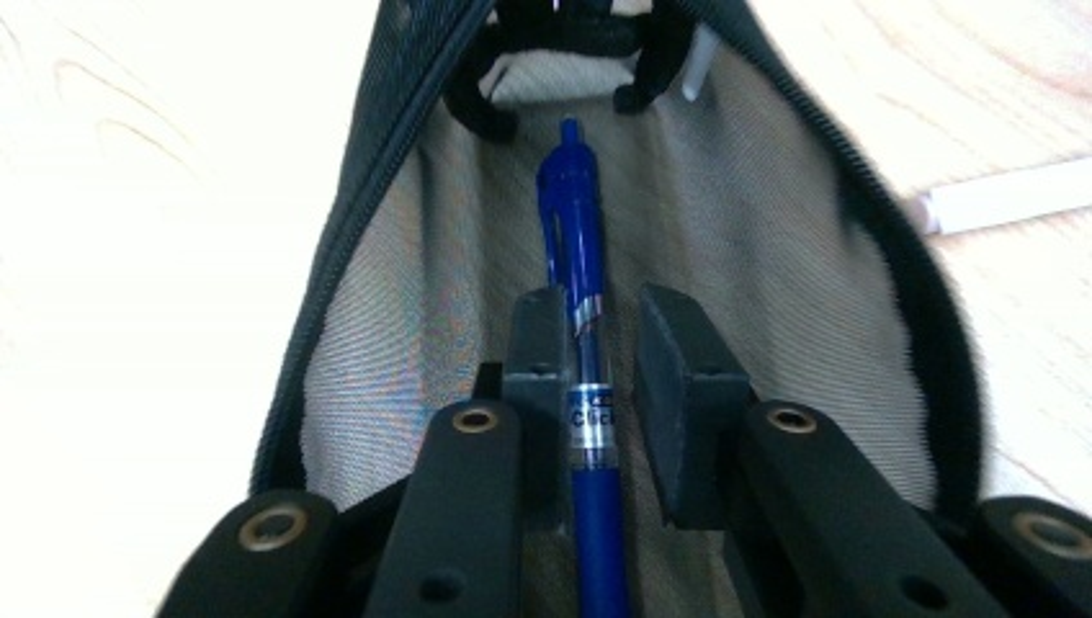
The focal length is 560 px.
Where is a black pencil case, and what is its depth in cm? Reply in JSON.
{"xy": [802, 258], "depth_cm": 15.2}
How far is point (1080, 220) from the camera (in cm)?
14.9
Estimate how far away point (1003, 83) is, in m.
0.16
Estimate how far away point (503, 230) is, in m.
0.16
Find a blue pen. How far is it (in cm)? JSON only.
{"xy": [575, 217], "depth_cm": 13.9}
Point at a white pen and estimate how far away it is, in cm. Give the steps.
Pixel: (1018, 194)
Endpoints: (997, 173), (1008, 224)
Span in the image = sqrt((1008 - 997)^2 + (224 - 173)^2) = 52 px
Real span: about 1.3 cm
Distance = focal length * real span / span in the image = 560 * 1.3 / 52 = 14.0 cm
